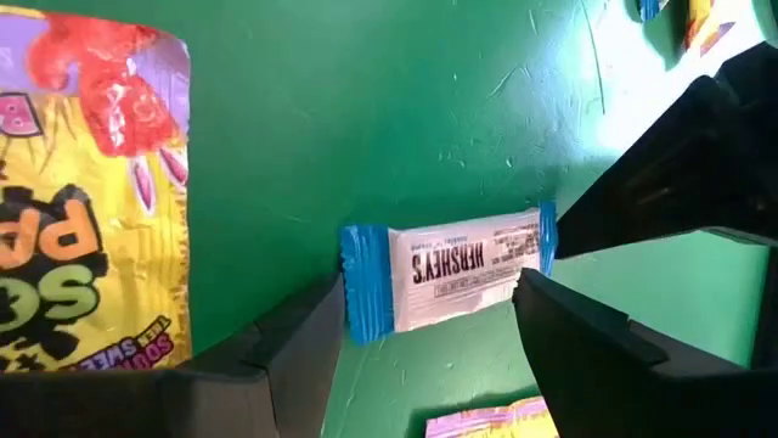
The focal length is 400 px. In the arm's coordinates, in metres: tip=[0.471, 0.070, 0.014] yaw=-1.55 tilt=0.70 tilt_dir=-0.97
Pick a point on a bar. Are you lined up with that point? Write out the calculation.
Bar: at (450, 275)
Where the gripper would land if it went straight down: (409, 281)
Offset right in the image ≈ 0.015 m
Offset up in the image ≈ 0.001 m
Image right, in the arm's axes = (cos(yaw), sin(yaw)) = (cos(-1.55), sin(-1.55)) = (0.021, -1.000)
Image up, in the arm's axes = (-sin(yaw), cos(yaw)) = (1.000, 0.021)
Move = offset right × image right + offset up × image up = 0.015 × (0.021, -1.000) + 0.001 × (1.000, 0.021) = (0.001, -0.015) m
Target = tip + move = (0.471, 0.070) + (0.001, -0.015) = (0.472, 0.055) m
Distance to move = √(0.001² + (-0.015)²) = 0.015 m
Lined up (within 0.02 m)? 0.015 < 0.02, so yes
